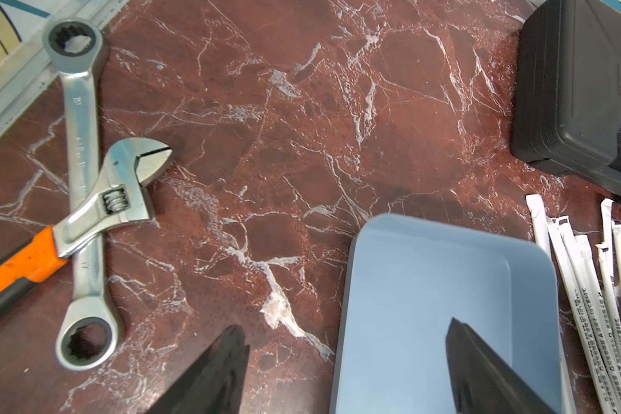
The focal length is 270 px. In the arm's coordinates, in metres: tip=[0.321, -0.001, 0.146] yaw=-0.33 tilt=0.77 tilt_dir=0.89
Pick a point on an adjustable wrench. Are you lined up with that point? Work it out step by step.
Adjustable wrench: at (117, 202)
Spot straight below the gripper: (294, 289)
Offset right in the image ≈ -0.123 m
Offset up in the image ≈ 0.058 m
Image right, in the arm's axes = (cos(yaw), sin(yaw)) = (cos(-0.33), sin(-0.33)) = (0.946, -0.324)
Image up, in the arm's axes = (-sin(yaw), cos(yaw)) = (0.324, 0.946)
Move = offset right × image right + offset up × image up = -0.123 × (0.946, -0.324) + 0.058 × (0.324, 0.946) = (-0.098, 0.095) m
New position = tip + move = (0.321, -0.001) + (-0.098, 0.095) = (0.223, 0.094) m
Distance to move = √((-0.098)² + 0.095²) = 0.136 m
Lined up (within 0.02 m)? 0.136 ≥ 0.02, so no
